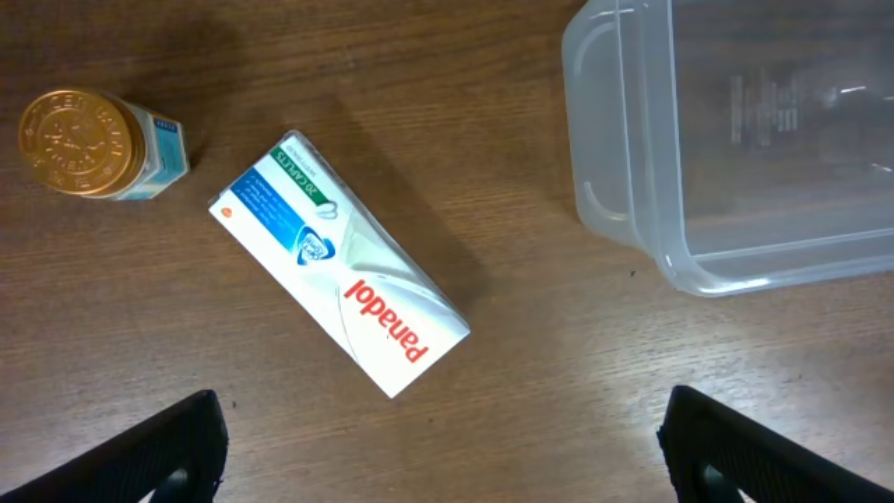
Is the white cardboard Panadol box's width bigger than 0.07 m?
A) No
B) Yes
A
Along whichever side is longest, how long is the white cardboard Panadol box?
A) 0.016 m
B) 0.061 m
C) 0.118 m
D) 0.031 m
C
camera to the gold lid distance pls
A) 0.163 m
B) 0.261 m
A
